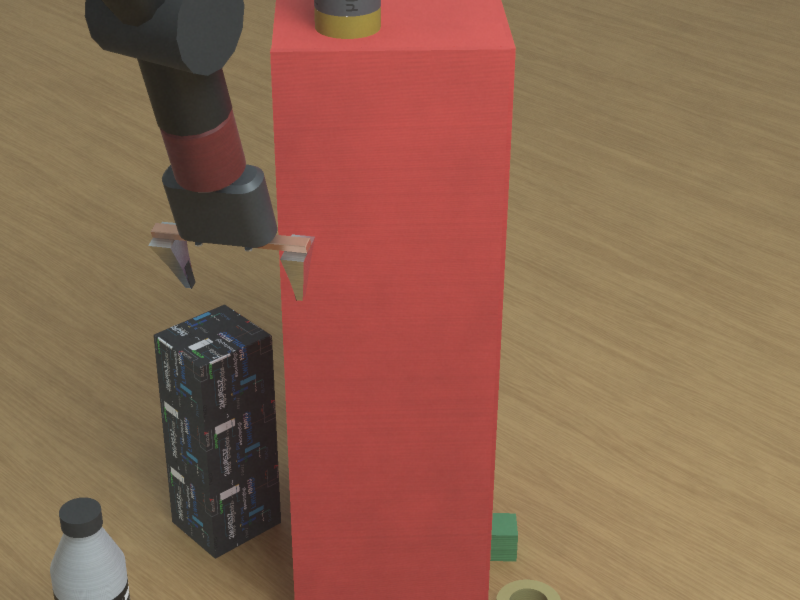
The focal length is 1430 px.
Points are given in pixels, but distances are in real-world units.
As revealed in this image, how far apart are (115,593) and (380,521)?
0.205 meters

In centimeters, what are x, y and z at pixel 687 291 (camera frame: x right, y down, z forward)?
(32.7, -1.0, 162.5)

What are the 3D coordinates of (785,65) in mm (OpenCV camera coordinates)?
(596, -362, 2207)

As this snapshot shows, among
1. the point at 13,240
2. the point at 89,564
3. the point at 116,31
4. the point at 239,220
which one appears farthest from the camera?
the point at 13,240

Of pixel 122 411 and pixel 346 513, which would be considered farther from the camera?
pixel 122 411

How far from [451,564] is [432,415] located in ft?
0.478

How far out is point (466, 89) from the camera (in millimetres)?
914

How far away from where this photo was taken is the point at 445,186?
0.950 meters

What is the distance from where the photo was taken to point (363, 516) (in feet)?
3.588

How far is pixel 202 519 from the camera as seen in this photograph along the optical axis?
4.023ft

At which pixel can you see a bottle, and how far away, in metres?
[87,556], 1.030 metres

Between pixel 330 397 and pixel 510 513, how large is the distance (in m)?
0.281

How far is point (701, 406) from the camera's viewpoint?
143.3cm

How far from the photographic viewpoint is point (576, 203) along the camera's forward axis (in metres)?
1.809

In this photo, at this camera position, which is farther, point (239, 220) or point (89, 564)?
point (89, 564)

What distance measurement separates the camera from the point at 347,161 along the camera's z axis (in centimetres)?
93.7

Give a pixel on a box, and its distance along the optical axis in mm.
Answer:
(219, 428), 1174 mm

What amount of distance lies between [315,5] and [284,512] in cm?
53.3

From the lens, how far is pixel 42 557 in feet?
4.057
